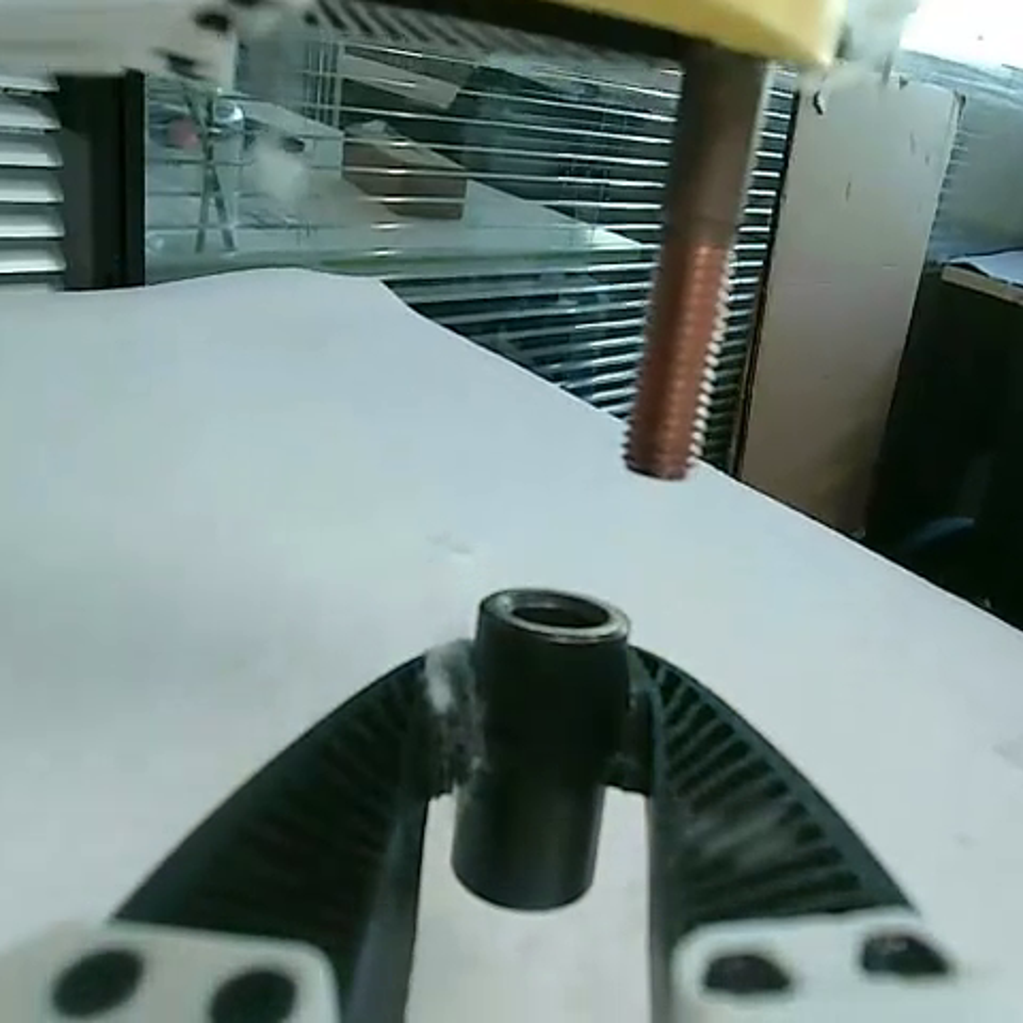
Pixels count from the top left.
(1) Is the black sleeve's width bigger than 9 mm? True or false?
Solution: true
(2) The black sleeve length? Measure in mm. Digits only.
Solution: 42
(3) Camera distance of the threaded shank? Measure in mm. Digits only.
Solution: 113
(4) Depth of the black sleeve from the viewer? Measure in mm. Digits only.
Solution: 121
